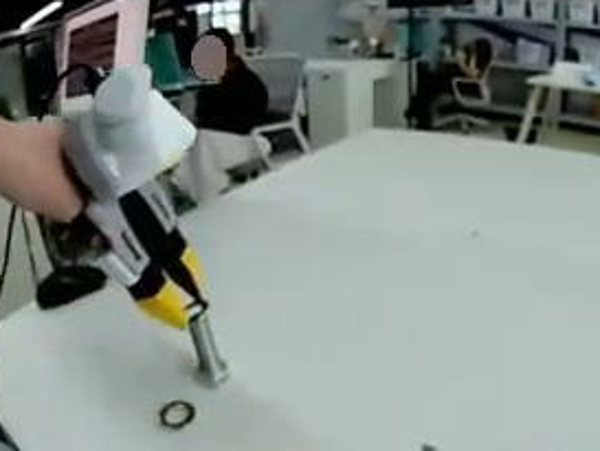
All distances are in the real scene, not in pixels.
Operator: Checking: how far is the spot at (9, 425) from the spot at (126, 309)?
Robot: Best guess: 220 mm.
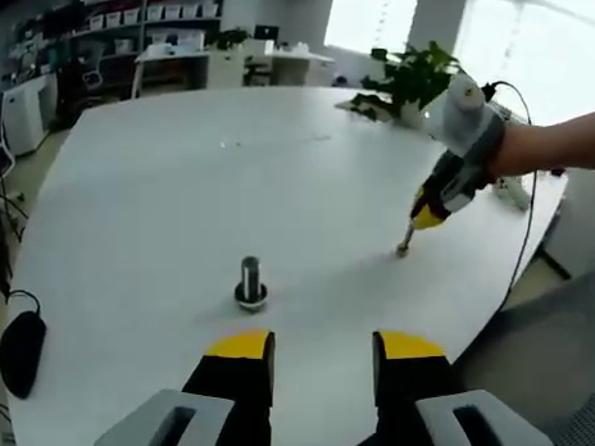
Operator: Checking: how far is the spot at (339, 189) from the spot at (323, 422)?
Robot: Best guess: 404 mm.
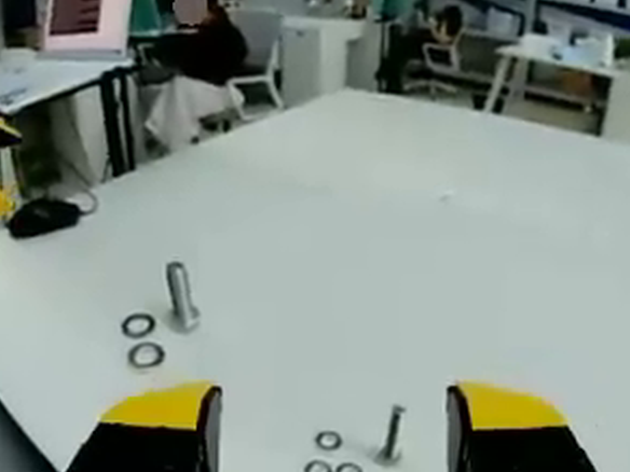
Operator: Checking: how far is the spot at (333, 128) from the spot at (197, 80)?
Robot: Best guess: 1664 mm.
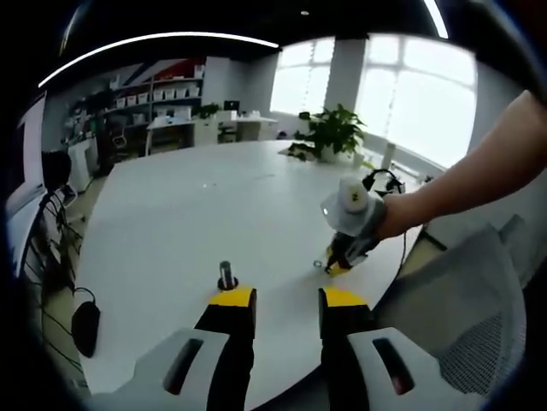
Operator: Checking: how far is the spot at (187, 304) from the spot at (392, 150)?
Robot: Best guess: 1323 mm.
